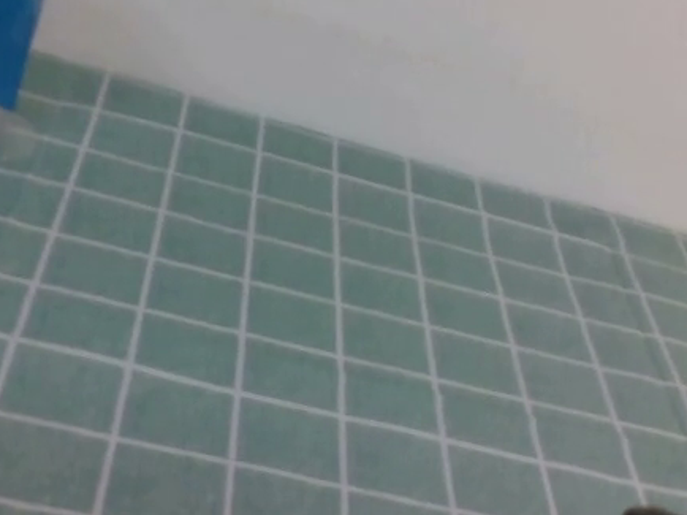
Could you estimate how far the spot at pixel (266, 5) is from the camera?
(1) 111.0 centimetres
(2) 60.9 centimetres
(2)
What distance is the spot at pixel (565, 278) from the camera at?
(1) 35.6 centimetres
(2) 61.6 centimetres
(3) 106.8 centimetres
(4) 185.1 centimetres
(2)
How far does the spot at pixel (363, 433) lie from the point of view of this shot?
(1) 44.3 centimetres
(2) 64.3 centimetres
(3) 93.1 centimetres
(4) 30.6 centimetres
(1)
